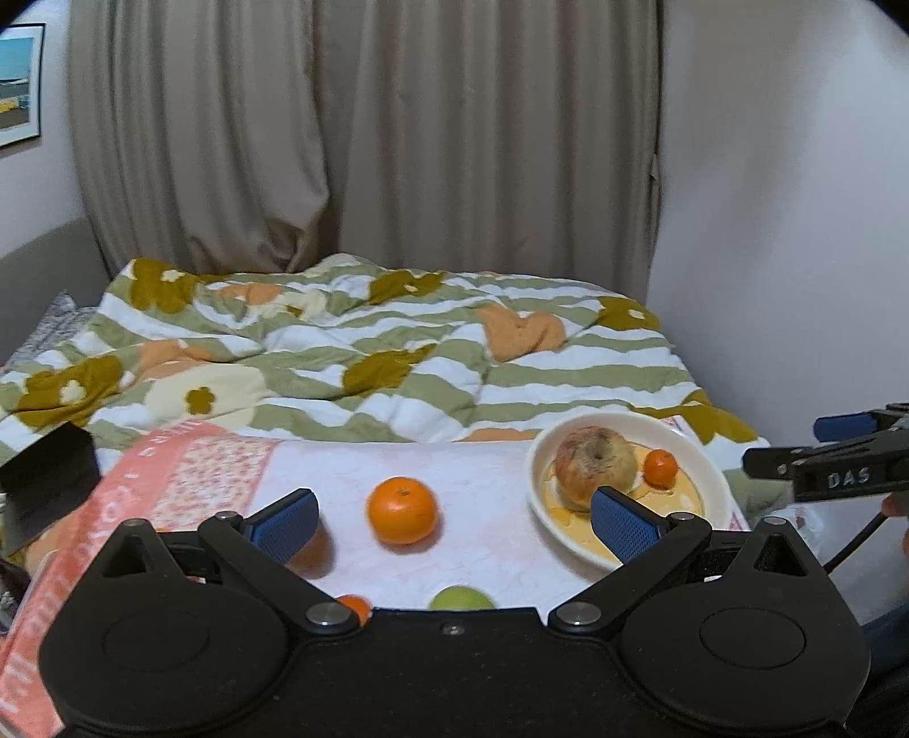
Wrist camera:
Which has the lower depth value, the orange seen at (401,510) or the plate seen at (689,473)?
orange

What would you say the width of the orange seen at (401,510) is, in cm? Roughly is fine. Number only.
6

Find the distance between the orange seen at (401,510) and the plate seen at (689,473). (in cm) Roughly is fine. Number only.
29

